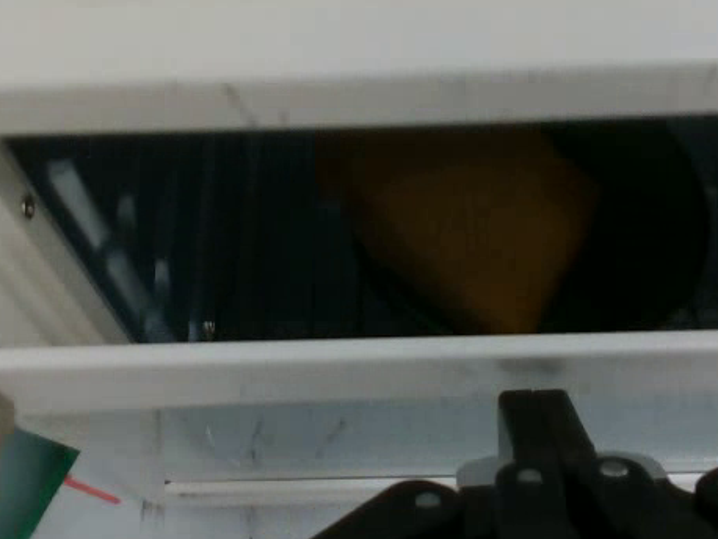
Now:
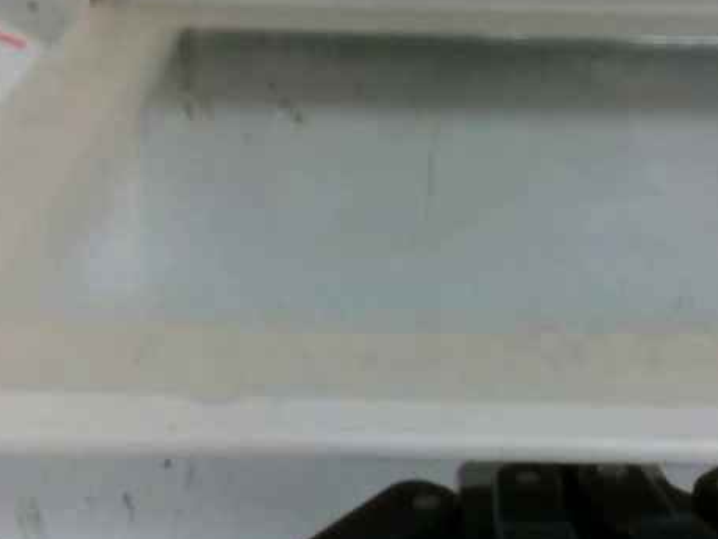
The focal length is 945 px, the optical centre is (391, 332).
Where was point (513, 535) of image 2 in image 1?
on the gripper
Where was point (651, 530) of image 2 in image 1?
on the gripper
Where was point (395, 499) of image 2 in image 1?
on the gripper
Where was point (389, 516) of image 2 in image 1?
on the gripper
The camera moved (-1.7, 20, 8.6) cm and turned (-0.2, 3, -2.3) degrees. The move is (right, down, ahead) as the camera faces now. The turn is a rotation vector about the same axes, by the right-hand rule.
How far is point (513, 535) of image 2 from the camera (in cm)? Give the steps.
Same point in image 1: it moves with the camera, so can't triangulate
Estimated depth ≈ 12.1 cm
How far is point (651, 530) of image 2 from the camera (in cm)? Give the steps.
Same point in image 1: it moves with the camera, so can't triangulate
Estimated depth ≈ 12.1 cm
